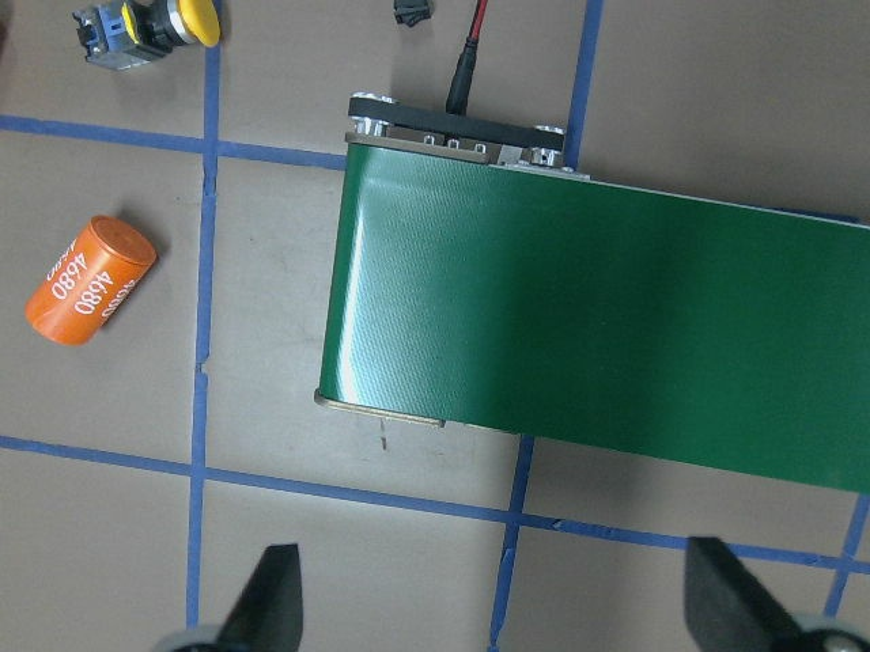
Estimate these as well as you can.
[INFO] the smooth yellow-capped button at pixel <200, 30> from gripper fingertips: 36.3 cm
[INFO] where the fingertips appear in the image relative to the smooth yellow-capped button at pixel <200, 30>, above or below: below
